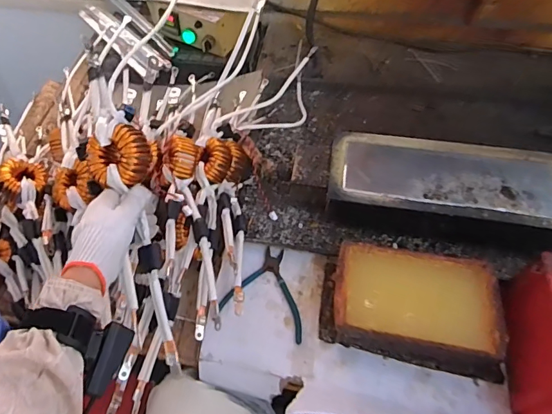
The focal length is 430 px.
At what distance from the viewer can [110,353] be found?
1.334 ft

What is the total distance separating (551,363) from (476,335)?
7.5 cm

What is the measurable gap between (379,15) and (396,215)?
0.569 metres

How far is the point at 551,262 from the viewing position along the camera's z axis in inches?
22.50

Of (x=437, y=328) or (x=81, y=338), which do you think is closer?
(x=81, y=338)

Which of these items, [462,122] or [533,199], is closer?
[533,199]

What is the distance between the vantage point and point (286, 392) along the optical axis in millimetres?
596

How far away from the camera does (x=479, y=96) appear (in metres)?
0.916

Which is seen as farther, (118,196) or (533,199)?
(533,199)

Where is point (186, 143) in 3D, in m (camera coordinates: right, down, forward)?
(-0.141, -0.099, 0.664)

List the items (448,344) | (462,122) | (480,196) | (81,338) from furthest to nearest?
(462,122) → (480,196) → (448,344) → (81,338)

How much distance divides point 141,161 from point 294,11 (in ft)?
2.332

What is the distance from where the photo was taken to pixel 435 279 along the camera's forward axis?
2.014 feet

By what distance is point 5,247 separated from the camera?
66.4 centimetres

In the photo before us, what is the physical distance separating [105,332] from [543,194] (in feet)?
2.040

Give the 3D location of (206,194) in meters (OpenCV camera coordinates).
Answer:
(-0.109, -0.020, 0.659)

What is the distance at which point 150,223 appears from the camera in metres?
0.526

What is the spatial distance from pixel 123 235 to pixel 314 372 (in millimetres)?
315

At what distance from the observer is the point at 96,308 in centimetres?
39.4

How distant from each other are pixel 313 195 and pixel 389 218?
0.127 m

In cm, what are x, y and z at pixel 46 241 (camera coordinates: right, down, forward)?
(-33.1, 4.9, 59.2)

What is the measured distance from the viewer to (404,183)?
0.670 meters

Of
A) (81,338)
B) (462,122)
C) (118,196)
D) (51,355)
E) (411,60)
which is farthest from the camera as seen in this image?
(411,60)
